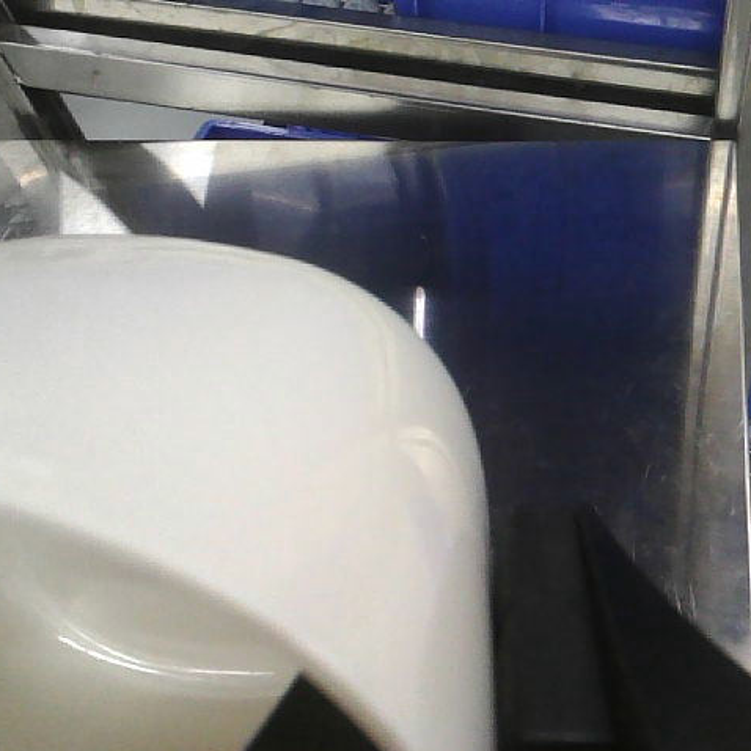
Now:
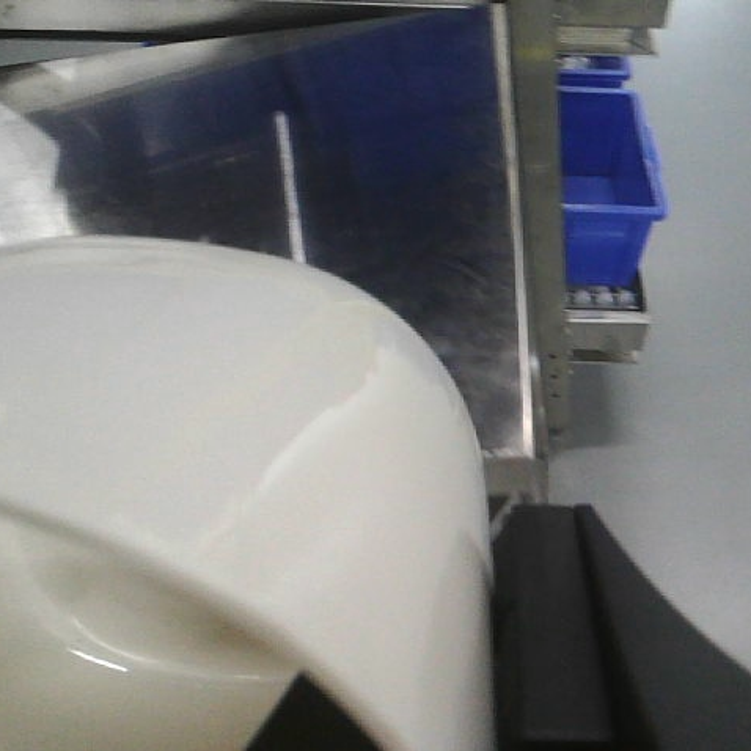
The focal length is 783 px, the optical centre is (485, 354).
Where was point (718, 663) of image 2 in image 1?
on the gripper
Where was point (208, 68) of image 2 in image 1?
[324, 184]
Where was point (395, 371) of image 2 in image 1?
moved
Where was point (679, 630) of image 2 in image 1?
on the gripper
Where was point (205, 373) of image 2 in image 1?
moved
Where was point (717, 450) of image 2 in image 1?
out of view
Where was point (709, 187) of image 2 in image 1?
out of view
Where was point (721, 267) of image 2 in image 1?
out of view
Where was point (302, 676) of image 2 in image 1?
on the gripper
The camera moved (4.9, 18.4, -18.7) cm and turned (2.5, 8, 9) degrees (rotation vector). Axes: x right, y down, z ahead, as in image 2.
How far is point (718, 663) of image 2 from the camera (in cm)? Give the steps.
Same point in image 1: it moves with the camera, so can't triangulate
Depth ≈ 7.9 cm
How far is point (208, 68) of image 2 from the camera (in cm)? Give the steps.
Same point in image 1: (324, 184)
Lens distortion: small
Without the rotation = (324, 184) rotated by (-2.5, -8, -9) degrees = (185, 250)
Shift in y = 250 - 68 = 182 px
Pixels from centre = 250 - 354 = -104 px
Depth = (focal length × move down - pixels from centre × move ahead) / shift = (783 × 18.4 - (-104) × (-18.7)) / 182 = (14407.2 - 1944.8) / 182 = 12462.4 / 182 = 68.5 cm
